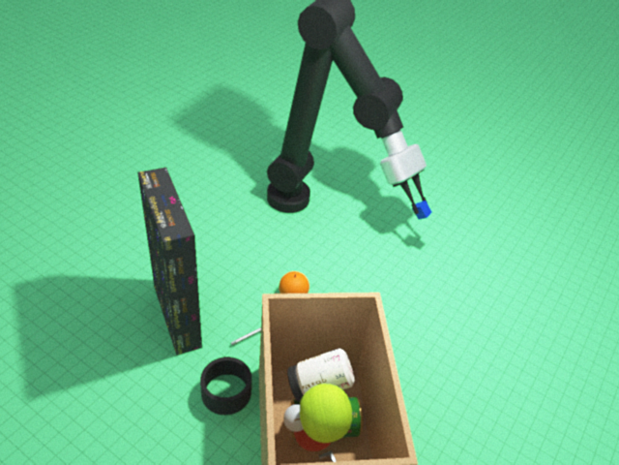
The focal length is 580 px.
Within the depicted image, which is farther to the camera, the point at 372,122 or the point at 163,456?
the point at 372,122

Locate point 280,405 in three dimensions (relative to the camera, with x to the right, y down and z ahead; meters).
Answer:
(-0.052, 0.316, 1.067)

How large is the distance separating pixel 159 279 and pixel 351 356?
0.392 metres

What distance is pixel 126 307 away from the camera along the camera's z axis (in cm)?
120.0

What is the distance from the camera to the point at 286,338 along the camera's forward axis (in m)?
1.049

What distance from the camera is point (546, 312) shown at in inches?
50.72

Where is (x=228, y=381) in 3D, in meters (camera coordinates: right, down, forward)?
(-0.151, 0.279, 1.097)

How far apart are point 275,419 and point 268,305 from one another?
234mm

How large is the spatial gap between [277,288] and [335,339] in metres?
0.250

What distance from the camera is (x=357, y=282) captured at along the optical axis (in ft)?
4.280

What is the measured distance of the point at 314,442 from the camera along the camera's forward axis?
2.997 ft

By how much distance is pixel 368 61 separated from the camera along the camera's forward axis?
1191 mm

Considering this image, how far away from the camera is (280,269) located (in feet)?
4.305

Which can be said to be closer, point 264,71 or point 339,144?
point 339,144

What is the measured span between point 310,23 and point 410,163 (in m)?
0.365

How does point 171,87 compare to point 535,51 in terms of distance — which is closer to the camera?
point 171,87

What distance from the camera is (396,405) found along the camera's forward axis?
0.857 m
